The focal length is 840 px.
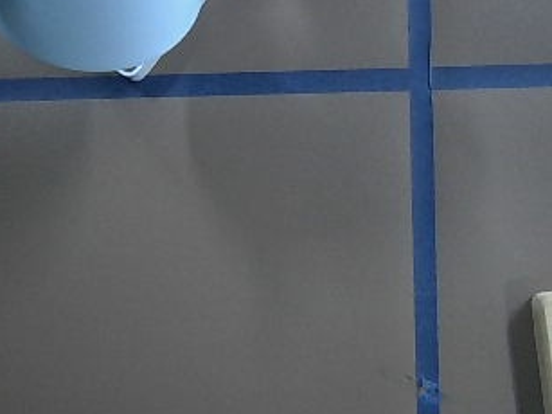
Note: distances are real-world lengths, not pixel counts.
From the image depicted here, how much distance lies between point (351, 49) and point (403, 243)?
8.7cm

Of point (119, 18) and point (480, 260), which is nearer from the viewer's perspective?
point (119, 18)

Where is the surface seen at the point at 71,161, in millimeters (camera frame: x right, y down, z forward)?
(-89, -20, 367)

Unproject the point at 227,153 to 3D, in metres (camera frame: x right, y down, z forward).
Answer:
(-0.021, -0.023, 0.364)

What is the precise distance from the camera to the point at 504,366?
357 mm

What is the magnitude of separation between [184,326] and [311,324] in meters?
0.055

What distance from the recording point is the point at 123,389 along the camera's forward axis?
36.4 centimetres

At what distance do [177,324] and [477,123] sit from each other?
0.156 metres

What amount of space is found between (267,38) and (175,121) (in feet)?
0.176

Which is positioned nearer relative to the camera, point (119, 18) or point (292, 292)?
point (119, 18)

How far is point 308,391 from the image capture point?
0.361m

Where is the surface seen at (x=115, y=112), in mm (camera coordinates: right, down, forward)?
(-69, -41, 367)

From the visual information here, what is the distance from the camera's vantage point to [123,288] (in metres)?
0.365

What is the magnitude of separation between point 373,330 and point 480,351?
4.7 cm

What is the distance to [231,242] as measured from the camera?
14.31 inches

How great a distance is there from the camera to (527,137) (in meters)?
0.358

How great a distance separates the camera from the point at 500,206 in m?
0.358

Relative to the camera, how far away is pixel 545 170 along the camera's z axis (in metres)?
0.358

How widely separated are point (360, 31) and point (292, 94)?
40 millimetres

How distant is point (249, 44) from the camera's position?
0.365 meters
